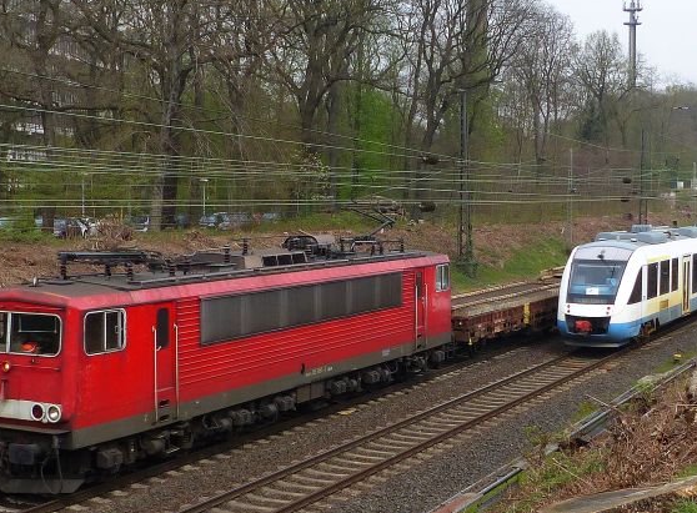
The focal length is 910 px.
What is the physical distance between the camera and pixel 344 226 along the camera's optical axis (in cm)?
4253

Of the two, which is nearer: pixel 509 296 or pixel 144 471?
pixel 144 471

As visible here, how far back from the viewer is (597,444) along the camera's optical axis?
12.7 metres

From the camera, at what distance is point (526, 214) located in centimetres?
5088

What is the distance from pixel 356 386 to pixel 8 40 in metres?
21.2

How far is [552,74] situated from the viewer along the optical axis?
5833 cm

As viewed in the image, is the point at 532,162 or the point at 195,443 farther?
the point at 532,162

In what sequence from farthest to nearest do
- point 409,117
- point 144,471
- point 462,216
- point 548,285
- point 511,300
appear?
point 409,117, point 462,216, point 548,285, point 511,300, point 144,471

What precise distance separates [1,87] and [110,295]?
21546 millimetres

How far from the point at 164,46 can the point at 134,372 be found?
75.9ft

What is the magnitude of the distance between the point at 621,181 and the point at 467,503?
49479 millimetres

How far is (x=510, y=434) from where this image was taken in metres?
16.1

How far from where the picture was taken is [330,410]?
18.0 m

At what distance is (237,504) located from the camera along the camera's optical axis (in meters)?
12.2

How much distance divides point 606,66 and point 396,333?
173ft

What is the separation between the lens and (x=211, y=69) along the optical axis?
37191 millimetres

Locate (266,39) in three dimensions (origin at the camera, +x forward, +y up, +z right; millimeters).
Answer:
(36801, 8767, -3315)

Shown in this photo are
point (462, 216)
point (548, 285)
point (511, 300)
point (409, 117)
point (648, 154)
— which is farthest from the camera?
point (648, 154)

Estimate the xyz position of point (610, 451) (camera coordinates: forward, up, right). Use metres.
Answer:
(10.64, -2.25, 3.02)

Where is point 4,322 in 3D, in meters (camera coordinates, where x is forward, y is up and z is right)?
(12.15, -0.89, -4.64)

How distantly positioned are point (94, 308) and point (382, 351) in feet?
26.8

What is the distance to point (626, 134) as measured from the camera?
66781mm

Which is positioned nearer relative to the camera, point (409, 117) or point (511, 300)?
point (511, 300)
